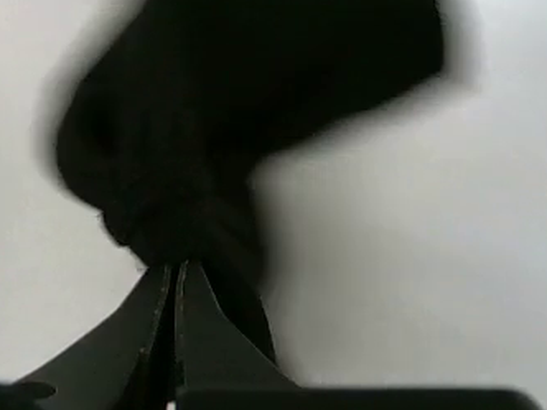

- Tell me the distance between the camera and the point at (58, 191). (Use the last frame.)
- 41.9 centimetres
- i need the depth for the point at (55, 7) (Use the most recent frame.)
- 39.2 centimetres
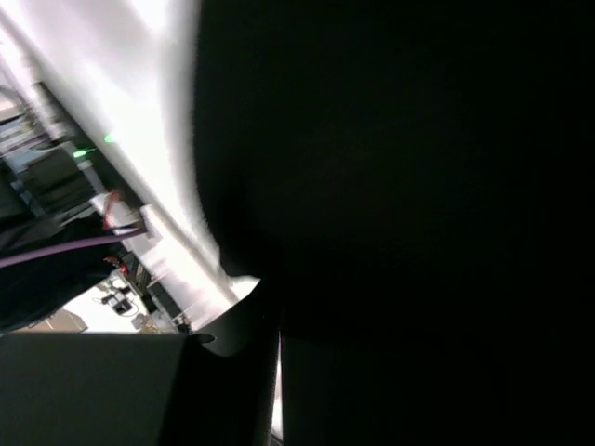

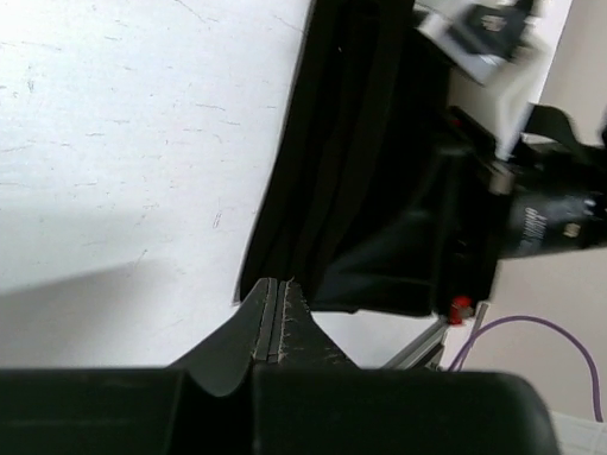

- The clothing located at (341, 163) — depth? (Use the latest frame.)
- 24.3 centimetres
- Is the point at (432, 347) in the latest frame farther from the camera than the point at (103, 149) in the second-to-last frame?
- Yes
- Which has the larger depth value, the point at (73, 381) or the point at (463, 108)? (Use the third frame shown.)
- The point at (463, 108)
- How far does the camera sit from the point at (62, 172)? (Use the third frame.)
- 14.5 centimetres
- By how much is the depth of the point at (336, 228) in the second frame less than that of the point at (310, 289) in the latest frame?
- 15.6 centimetres
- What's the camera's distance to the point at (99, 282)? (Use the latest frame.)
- 17.0 centimetres
